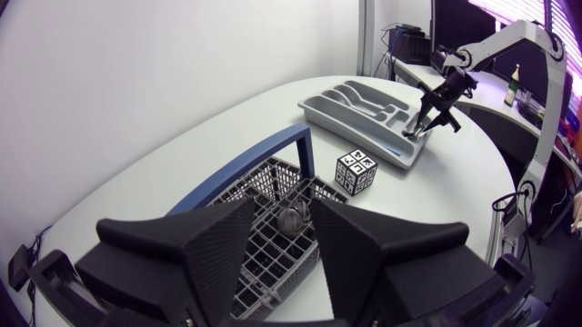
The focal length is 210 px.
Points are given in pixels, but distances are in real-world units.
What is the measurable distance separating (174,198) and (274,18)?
28.64 inches

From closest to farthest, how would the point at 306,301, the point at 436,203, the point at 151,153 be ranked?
the point at 306,301 < the point at 436,203 < the point at 151,153

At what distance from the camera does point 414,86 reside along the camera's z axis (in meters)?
0.992

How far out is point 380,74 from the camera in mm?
1385

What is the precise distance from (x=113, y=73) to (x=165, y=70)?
168mm

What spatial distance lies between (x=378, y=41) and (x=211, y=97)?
1.226 m

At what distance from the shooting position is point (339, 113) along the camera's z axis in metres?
0.592

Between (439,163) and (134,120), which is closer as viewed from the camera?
(439,163)

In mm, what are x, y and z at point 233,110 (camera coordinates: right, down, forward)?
(-177, -136, 720)

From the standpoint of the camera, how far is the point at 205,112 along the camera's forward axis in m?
0.688

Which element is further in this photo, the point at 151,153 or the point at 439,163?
the point at 151,153

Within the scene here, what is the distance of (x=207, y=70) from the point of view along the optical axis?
24.65 inches

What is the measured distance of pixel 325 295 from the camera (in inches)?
9.89

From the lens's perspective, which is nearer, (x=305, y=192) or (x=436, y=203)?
(x=305, y=192)

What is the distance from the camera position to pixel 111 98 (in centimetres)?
42.5

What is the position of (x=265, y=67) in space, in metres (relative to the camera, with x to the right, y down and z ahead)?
(-0.070, -0.327, 0.791)

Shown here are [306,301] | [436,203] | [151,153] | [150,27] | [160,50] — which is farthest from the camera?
[151,153]

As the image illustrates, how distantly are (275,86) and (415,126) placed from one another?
23.17 inches

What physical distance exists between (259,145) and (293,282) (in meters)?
0.177

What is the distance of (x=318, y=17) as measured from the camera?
2.823 ft

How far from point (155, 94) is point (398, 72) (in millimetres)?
1358

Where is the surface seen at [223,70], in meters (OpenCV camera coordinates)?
(-0.207, -0.273, 0.666)

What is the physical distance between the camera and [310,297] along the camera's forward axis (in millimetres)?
251
